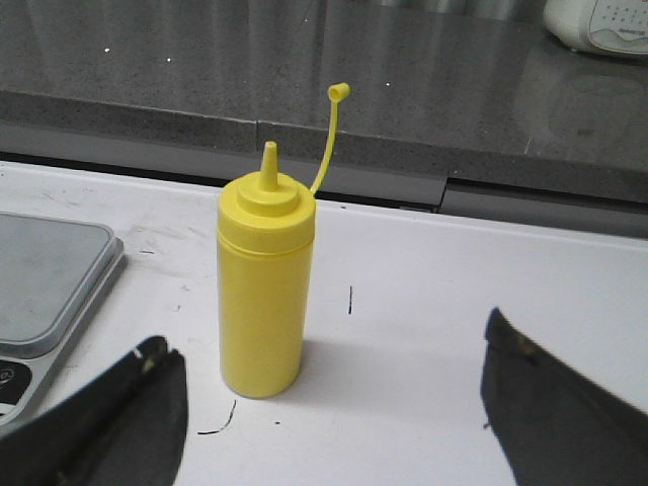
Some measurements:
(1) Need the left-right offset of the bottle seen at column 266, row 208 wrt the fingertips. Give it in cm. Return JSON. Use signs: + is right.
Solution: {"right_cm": -3.6}
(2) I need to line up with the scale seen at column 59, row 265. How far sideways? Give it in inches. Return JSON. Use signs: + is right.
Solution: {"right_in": -8.9}
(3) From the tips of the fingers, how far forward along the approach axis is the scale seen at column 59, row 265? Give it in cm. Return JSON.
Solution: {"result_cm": 28.7}
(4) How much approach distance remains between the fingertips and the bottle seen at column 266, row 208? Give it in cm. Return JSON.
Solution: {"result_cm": 17.6}
